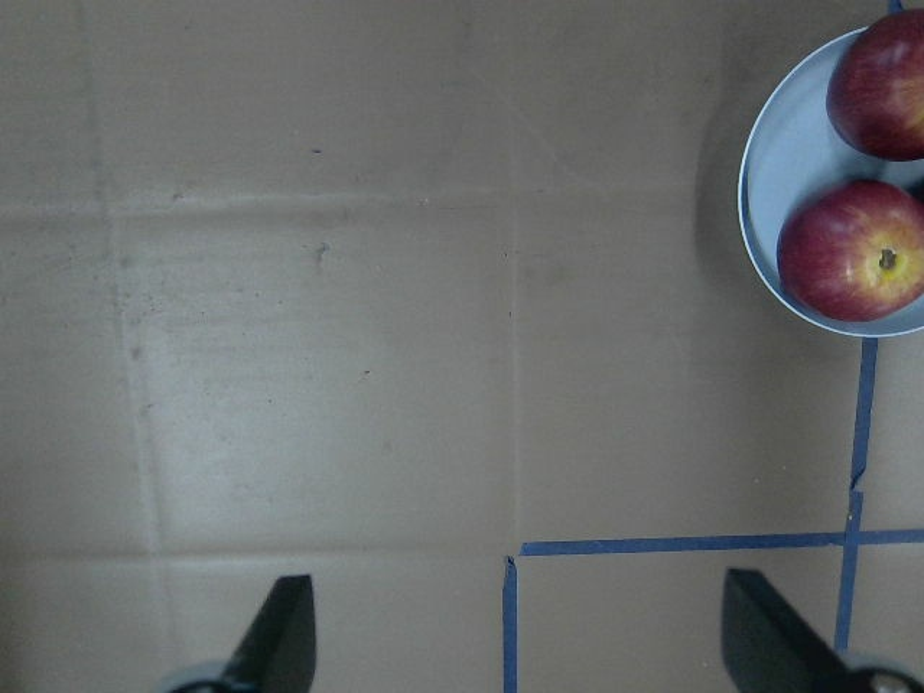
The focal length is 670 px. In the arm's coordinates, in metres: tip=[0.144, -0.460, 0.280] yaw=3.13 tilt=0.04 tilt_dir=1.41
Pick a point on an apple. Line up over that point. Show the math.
Apple: at (852, 244)
Where the gripper would land: (487, 379)
Gap right in the picture ≈ 0.193 m
Gap up in the picture ≈ 0.084 m
Picture right, in the arm's axes = (cos(yaw), sin(yaw)) = (cos(3.13), sin(3.13)) = (-1.000, 0.012)
Picture up, in the arm's axes = (-sin(yaw), cos(yaw)) = (-0.012, -1.000)
Move = gap right × picture right + gap up × picture up = 0.193 × (-1.000, 0.012) + 0.084 × (-0.012, -1.000) = (-0.194, -0.082) m
Target = tip + move = (0.144, -0.460) + (-0.194, -0.082) = (-0.050, -0.542) m
Distance to move = √((-0.194)² + (-0.082)²) = 0.211 m
Lined up before the move (within 0.02 m)? 0.211 ≥ 0.02, so no
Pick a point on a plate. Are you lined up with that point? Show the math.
Plate: at (797, 158)
Where the gripper would land: (487, 379)
Gap right in the picture ≈ 0.188 m
Gap up in the picture ≈ 0.137 m
Picture right, in the arm's axes = (cos(yaw), sin(yaw)) = (cos(3.13), sin(3.13)) = (-1.000, 0.012)
Picture up, in the arm's axes = (-sin(yaw), cos(yaw)) = (-0.012, -1.000)
Move = gap right × picture right + gap up × picture up = 0.188 × (-1.000, 0.012) + 0.137 × (-0.012, -1.000) = (-0.190, -0.135) m
Target = tip + move = (0.144, -0.460) + (-0.190, -0.135) = (-0.046, -0.595) m
Distance to move = √((-0.190)² + (-0.135)²) = 0.233 m
Lined up (within 0.02 m)? 0.233 ≥ 0.02, so no
